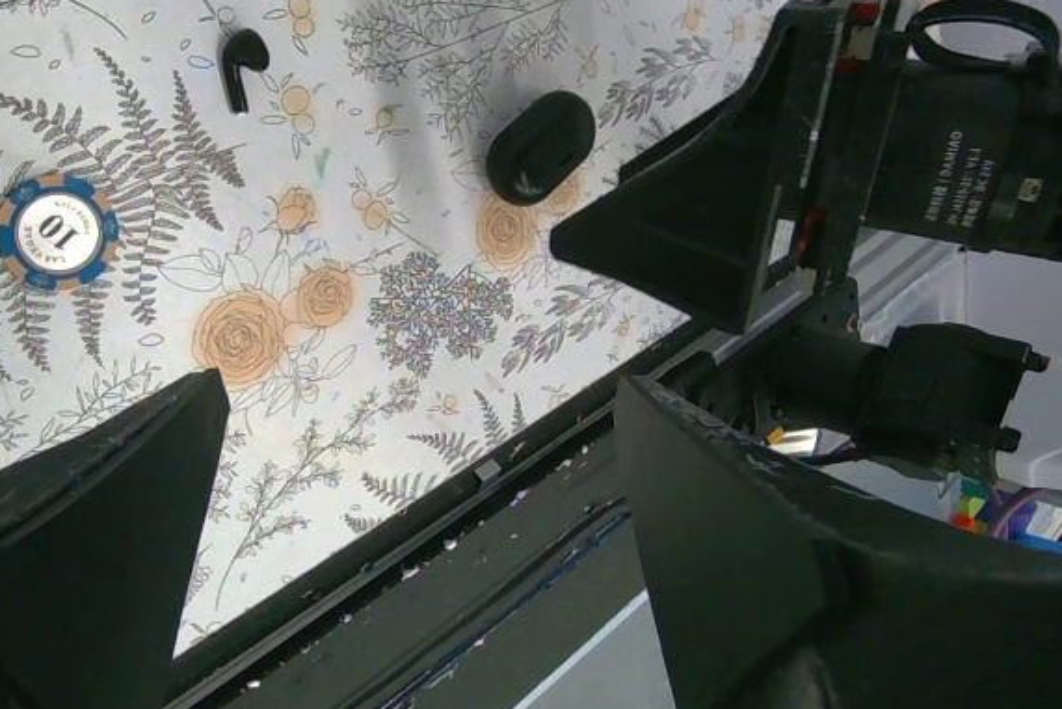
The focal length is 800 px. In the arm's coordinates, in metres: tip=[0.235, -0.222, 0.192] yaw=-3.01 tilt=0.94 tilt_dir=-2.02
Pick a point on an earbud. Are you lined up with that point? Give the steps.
Earbud: at (246, 53)
Going straight down, the gripper lands at: (126, 286)
Offset right in the picture ~ 0.045 m
Offset up in the picture ~ 0.086 m
Picture right, in the arm's axes = (cos(yaw), sin(yaw)) = (cos(-3.01), sin(-3.01)) = (-0.991, -0.131)
Picture up, in the arm's axes = (-sin(yaw), cos(yaw)) = (0.131, -0.991)
Move = offset right * picture right + offset up * picture up = 0.045 * (-0.991, -0.131) + 0.086 * (0.131, -0.991) = (-0.033, -0.091) m
Target = tip + move = (0.235, -0.222) + (-0.033, -0.091) = (0.202, -0.313) m
Length of the move = sqrt((-0.033)**2 + (-0.091)**2) = 0.097 m
Lined up (within 0.02 m)? 0.097 >= 0.02, so no
